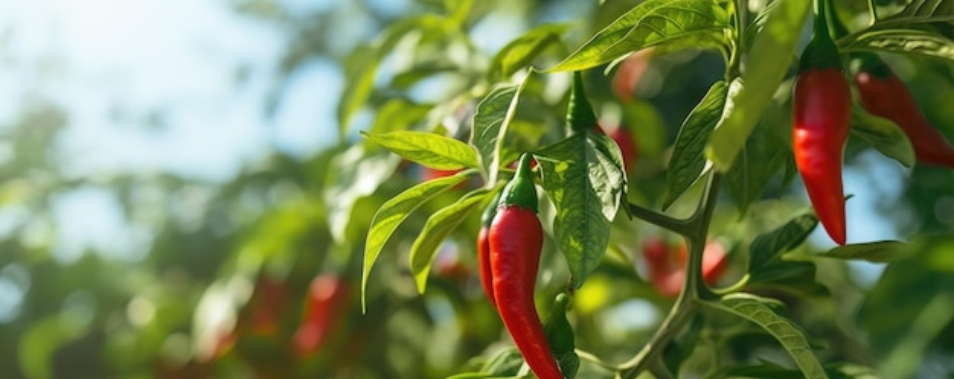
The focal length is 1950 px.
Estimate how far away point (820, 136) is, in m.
0.69
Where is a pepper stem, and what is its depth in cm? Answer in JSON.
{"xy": [520, 187], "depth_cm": 73.8}
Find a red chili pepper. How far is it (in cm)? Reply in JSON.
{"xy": [486, 250], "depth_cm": 75.4}
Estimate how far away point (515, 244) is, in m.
0.73
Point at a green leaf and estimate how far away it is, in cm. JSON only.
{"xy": [582, 197], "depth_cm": 70.8}
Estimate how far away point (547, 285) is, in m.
0.95
